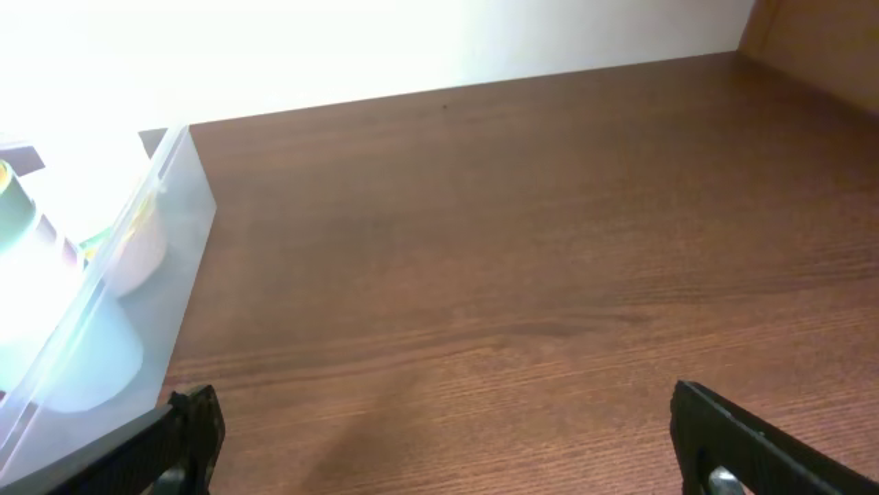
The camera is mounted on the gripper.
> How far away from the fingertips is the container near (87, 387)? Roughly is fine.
Roughly 20 centimetres.
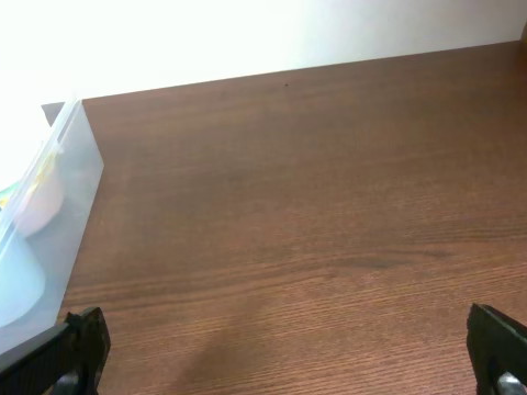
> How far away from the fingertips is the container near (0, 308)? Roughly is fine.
Roughly 21 centimetres.
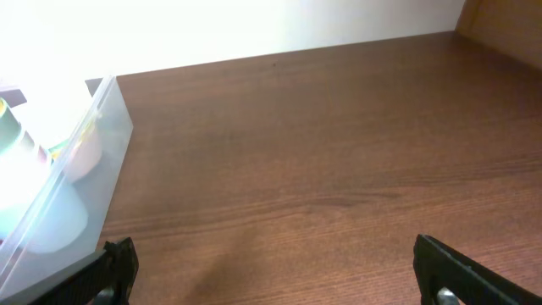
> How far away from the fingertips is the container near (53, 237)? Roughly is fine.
Roughly 21 centimetres.
